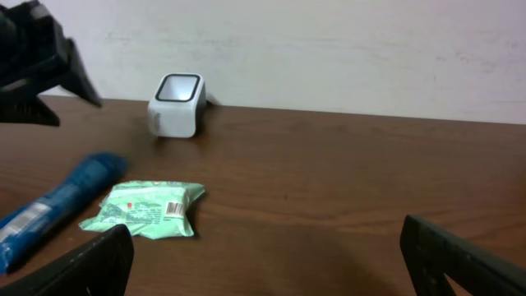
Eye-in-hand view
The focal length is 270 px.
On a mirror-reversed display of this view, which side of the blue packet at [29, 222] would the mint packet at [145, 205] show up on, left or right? left
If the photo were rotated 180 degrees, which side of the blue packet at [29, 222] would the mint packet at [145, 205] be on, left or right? left
